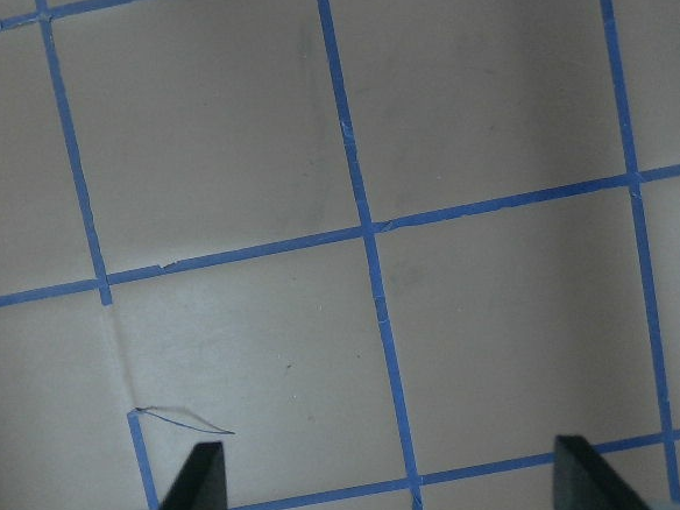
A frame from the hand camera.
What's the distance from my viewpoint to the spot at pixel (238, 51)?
around 18.6 in
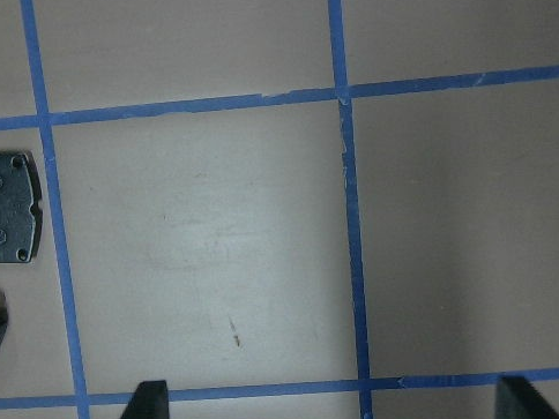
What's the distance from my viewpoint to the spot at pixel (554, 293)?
around 16.7 in
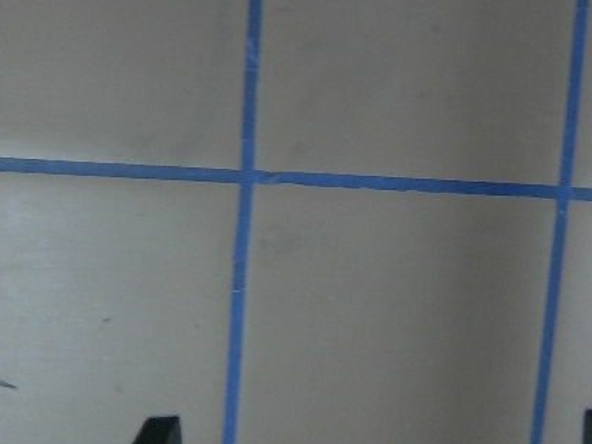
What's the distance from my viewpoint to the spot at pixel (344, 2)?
around 18.2 in
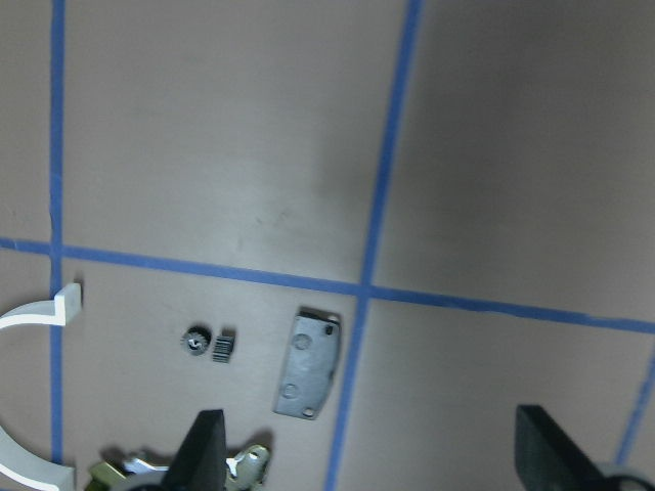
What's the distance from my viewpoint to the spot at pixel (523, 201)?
around 13.9 in
